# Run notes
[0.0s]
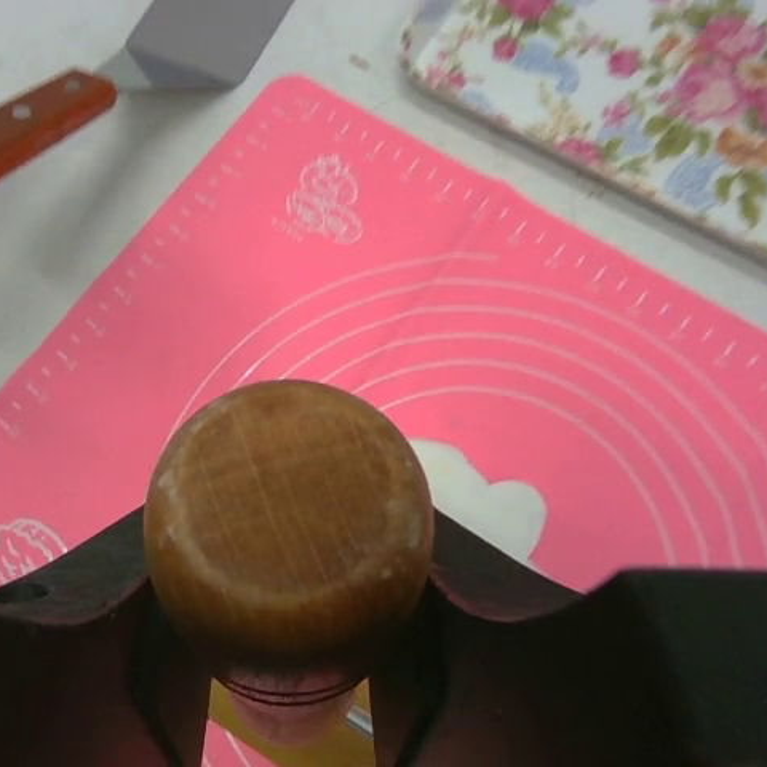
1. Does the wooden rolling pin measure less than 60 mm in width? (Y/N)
Y
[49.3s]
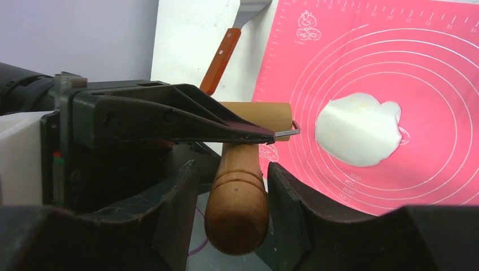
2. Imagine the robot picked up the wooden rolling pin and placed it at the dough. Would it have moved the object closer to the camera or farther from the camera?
farther
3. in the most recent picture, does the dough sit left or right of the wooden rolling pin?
right
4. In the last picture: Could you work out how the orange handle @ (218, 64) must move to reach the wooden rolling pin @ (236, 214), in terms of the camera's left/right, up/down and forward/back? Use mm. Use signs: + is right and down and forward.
28, 140, -272
